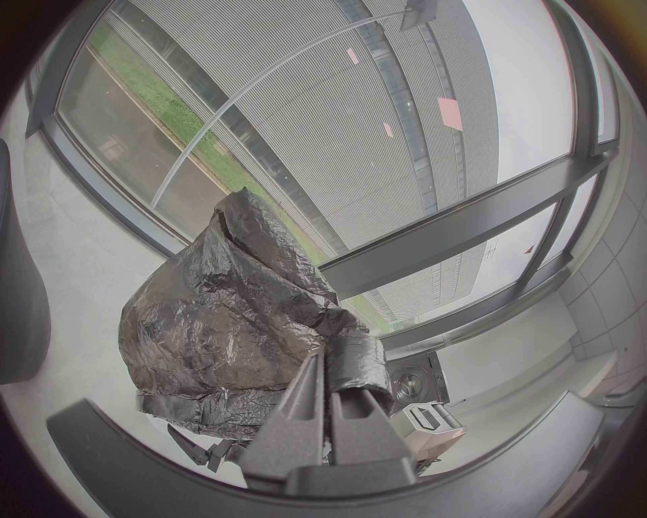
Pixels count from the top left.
<question>camera to the spot at pixel (344, 200) distance pls
(in m)</question>
<answer>Roughly 0.57m</answer>
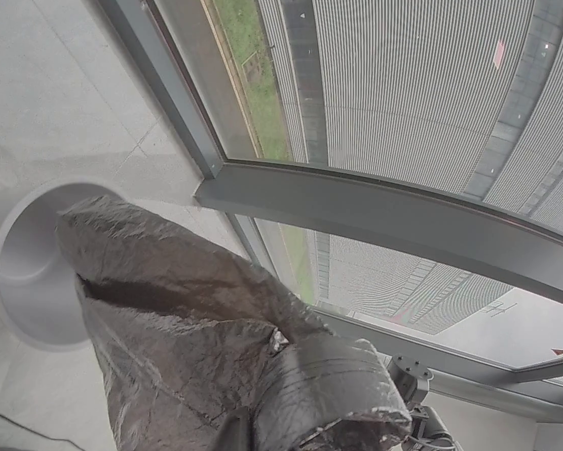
<question>camera to the spot at pixel (20, 176) distance pls
(in m)</question>
<answer>Roughly 0.33m</answer>
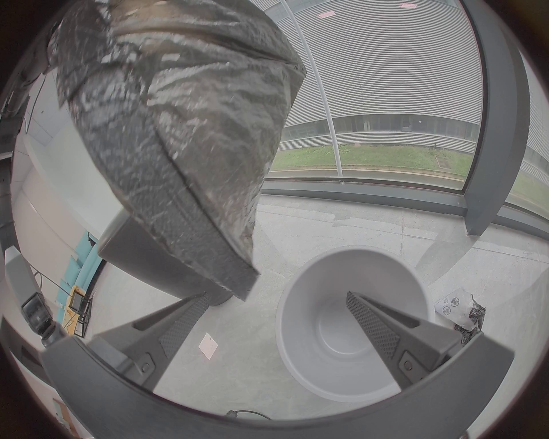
<question>camera to the spot at pixel (383, 217) distance pls
(in m)</question>
<answer>Roughly 0.46m</answer>
